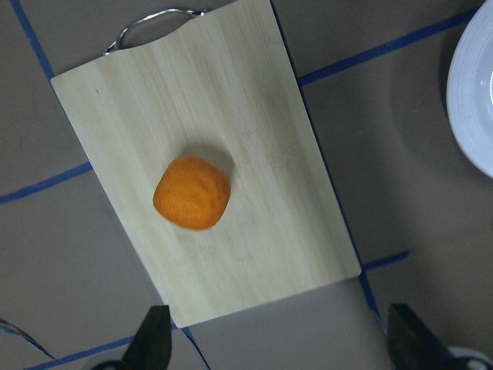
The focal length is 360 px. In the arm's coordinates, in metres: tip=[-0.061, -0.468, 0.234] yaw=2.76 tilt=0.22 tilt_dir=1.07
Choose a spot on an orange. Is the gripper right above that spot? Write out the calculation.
Orange: at (192, 192)
Spot straight below the gripper: (266, 173)
Gap right in the image ≈ -0.066 m
Gap up in the image ≈ 0.000 m
Image right, in the arm's axes = (cos(yaw), sin(yaw)) = (cos(2.76), sin(2.76)) = (-0.928, 0.372)
Image up, in the arm's axes = (-sin(yaw), cos(yaw)) = (-0.372, -0.928)
Move = gap right * image right + gap up * image up = -0.066 * (-0.928, 0.372) + 0.000 * (-0.372, -0.928) = (0.061, -0.025) m
Target = tip + move = (-0.061, -0.468) + (0.061, -0.025) = (0.000, -0.493) m
Length of the move = sqrt(0.061^2 + (-0.025)^2) = 0.066 m
Lined up (within 0.02 m)? 0.066 >= 0.02, so no
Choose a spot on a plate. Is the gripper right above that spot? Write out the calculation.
Plate: at (470, 85)
Spot straight below the gripper: (266, 173)
Gap right in the image ≈ 0.184 m
Gap up in the image ≈ 0.089 m
Image right, in the arm's axes = (cos(yaw), sin(yaw)) = (cos(2.76), sin(2.76)) = (-0.928, 0.372)
Image up, in the arm's axes = (-sin(yaw), cos(yaw)) = (-0.372, -0.928)
Move = gap right * image right + gap up * image up = 0.184 * (-0.928, 0.372) + 0.089 * (-0.372, -0.928) = (-0.204, -0.014) m
Target = tip + move = (-0.061, -0.468) + (-0.204, -0.014) = (-0.265, -0.482) m
Length of the move = sqrt((-0.204)^2 + (-0.014)^2) = 0.204 m
Lined up (within 0.02 m)? 0.204 >= 0.02, so no
